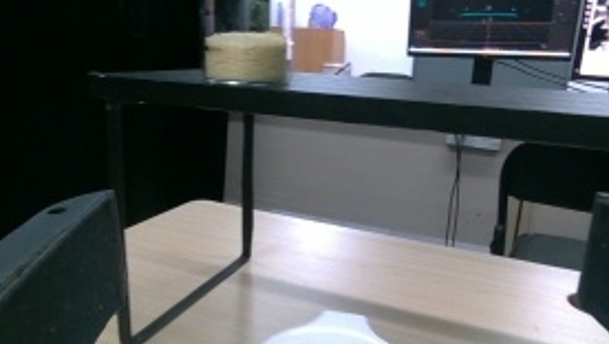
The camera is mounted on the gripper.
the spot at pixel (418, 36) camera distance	1.89 m
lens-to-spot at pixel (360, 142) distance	1.70 m
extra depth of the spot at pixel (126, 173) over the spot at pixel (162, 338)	1.20 m
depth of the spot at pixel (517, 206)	1.54 m
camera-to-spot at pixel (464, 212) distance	1.61 m
